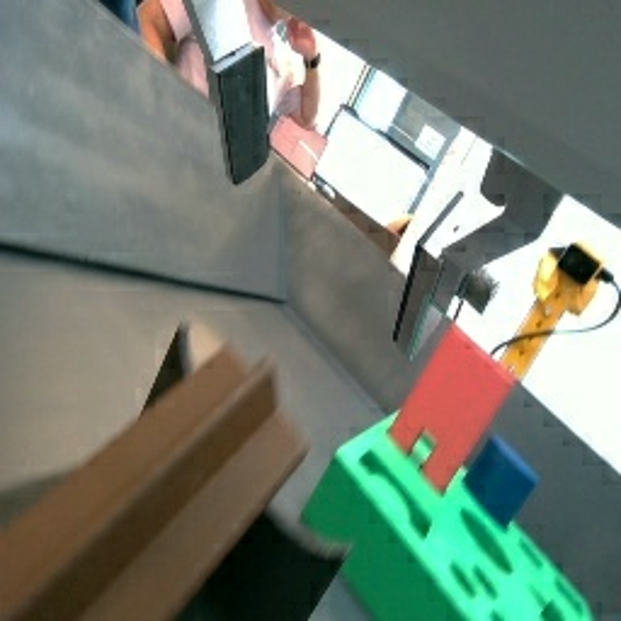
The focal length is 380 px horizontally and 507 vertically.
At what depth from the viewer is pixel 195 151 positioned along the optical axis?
1.595ft

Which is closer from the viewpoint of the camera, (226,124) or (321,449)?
(226,124)

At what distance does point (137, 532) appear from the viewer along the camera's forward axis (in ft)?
0.39

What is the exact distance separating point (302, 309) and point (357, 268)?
10.7cm

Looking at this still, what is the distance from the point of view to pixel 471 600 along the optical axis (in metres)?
0.25

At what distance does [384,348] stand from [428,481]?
0.841ft

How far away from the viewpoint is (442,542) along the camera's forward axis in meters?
0.28

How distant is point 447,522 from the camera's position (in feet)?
1.02

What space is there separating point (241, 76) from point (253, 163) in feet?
0.10

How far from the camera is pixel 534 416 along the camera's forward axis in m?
0.51

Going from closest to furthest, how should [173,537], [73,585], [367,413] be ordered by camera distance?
[73,585]
[173,537]
[367,413]

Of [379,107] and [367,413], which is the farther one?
[379,107]

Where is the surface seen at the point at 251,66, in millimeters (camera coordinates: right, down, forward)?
(-20, -68, 141)

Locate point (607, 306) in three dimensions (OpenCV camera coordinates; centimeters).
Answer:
(171.3, -1.4, 211.1)

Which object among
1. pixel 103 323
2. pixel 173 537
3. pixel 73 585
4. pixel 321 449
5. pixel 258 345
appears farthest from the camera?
pixel 258 345

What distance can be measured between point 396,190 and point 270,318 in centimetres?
192.0

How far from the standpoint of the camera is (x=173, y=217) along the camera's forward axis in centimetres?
43.6

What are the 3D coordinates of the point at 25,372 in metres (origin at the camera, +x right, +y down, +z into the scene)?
(-0.163, 0.027, 0.220)

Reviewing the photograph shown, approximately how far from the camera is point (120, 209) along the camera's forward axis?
0.37m

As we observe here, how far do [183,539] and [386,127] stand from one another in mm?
2533

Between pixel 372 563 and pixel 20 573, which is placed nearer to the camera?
pixel 20 573

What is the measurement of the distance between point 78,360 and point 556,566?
0.56m

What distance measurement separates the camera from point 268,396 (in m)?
0.15
